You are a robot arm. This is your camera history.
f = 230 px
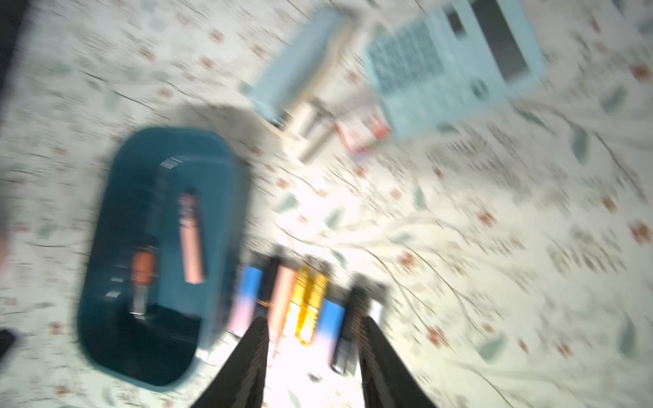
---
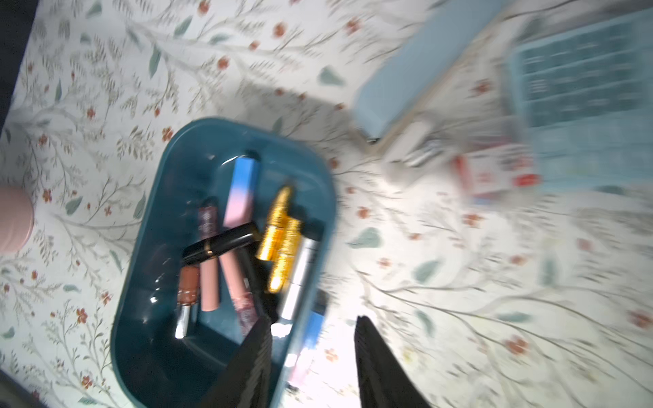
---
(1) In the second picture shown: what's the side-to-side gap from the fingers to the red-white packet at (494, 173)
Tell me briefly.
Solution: 14.1 cm to the right.
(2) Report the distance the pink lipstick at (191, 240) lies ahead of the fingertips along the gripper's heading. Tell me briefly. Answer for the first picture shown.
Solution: About 17.1 cm along the axis.
